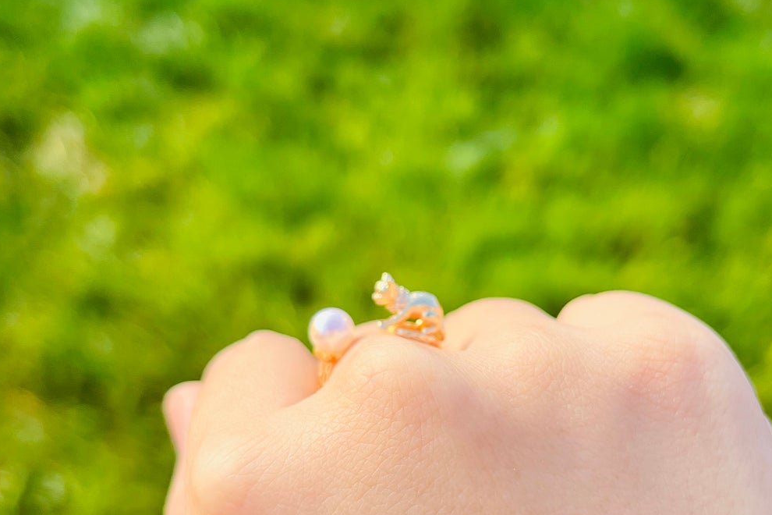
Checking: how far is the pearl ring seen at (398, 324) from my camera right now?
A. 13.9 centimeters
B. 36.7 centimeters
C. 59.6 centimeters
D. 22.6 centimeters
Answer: D
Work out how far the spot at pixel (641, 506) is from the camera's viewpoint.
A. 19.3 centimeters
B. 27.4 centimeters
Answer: A
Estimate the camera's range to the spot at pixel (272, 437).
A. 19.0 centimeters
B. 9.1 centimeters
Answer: A
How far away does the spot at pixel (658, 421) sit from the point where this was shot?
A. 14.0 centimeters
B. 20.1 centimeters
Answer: B
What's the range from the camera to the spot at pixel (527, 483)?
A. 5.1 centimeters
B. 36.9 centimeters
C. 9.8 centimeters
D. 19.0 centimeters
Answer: D
